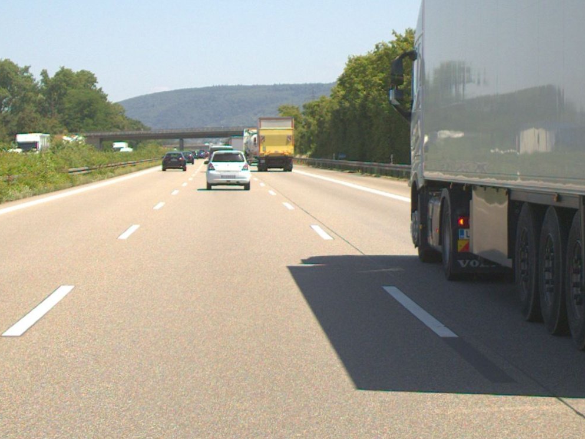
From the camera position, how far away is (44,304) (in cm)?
1957

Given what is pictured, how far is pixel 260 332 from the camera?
16.7m

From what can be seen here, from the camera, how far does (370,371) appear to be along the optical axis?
1384 cm

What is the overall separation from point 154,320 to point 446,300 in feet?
12.2

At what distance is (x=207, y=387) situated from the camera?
12869mm

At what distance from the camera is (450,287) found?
22029mm

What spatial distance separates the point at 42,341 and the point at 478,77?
7380 mm

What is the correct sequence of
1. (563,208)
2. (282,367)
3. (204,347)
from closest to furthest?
(282,367) → (204,347) → (563,208)

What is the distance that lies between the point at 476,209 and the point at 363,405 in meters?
10.0

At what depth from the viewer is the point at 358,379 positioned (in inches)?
527

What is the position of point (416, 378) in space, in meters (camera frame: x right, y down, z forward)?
(0.82, 1.05, 13.50)

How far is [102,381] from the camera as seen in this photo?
1316cm

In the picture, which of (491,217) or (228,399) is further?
(491,217)

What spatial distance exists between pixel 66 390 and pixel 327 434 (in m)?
2.43

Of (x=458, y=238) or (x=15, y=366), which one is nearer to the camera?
(x=15, y=366)

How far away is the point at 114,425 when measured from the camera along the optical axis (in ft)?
36.5

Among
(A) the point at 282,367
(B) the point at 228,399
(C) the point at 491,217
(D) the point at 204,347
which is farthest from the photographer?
(C) the point at 491,217

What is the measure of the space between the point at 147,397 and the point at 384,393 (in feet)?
4.87

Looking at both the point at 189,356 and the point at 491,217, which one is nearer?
the point at 189,356

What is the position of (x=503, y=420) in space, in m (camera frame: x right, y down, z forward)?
(1.19, 1.12, 11.42)

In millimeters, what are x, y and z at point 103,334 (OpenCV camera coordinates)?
(-1544, 937, 16514)

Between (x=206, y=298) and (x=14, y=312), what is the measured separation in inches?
97.2

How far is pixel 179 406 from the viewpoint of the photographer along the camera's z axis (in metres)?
12.0
